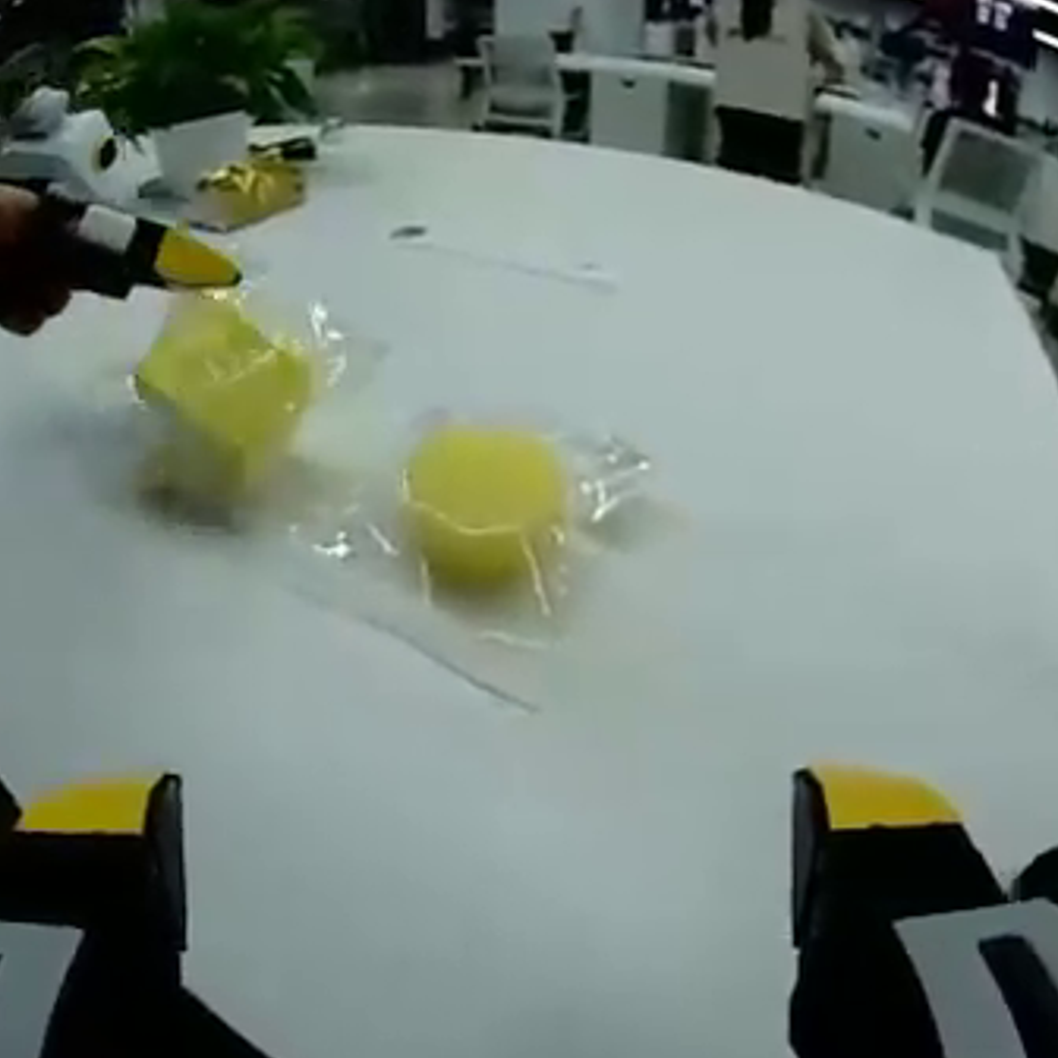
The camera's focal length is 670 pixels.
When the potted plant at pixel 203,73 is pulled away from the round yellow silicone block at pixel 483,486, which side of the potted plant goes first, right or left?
Left

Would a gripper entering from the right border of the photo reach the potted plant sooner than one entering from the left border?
No

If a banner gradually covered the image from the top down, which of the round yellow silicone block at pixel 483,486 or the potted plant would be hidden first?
The potted plant

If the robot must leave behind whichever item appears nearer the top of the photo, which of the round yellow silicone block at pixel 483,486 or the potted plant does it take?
The round yellow silicone block

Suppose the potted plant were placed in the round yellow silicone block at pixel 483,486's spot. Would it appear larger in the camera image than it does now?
Yes

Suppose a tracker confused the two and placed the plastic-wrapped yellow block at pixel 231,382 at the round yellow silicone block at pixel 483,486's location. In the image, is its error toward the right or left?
Right

